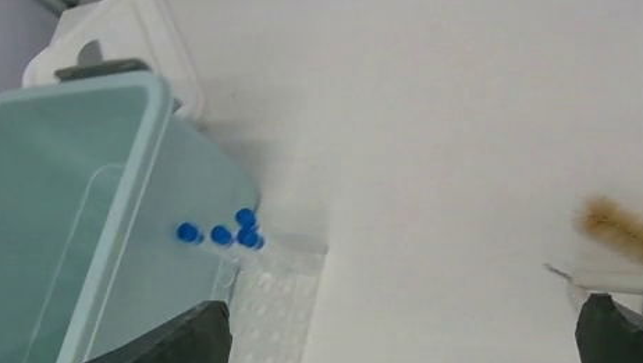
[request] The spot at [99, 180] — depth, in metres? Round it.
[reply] about 0.61 metres
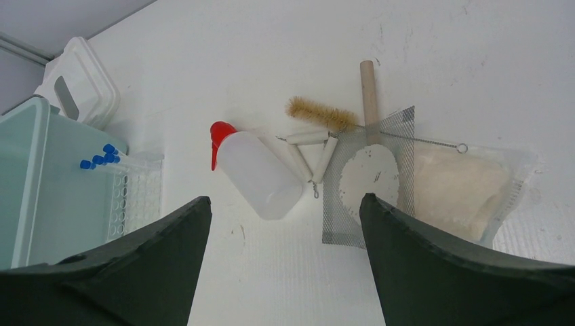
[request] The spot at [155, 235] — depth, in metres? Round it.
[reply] about 0.09 metres
